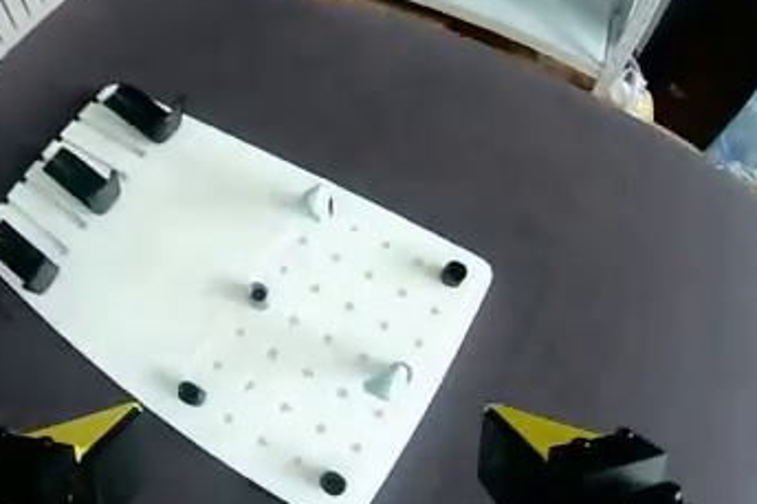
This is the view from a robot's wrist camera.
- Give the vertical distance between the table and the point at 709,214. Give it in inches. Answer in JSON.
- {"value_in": 0.0}
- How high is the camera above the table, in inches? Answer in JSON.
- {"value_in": 9.3}
